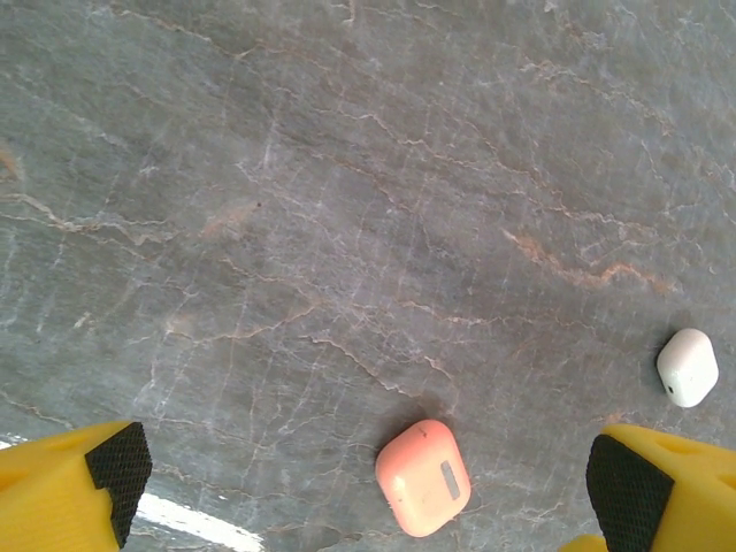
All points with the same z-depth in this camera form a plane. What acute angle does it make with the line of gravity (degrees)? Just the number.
59
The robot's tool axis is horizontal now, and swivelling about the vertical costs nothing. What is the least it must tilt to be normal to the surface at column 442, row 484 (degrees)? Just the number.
88
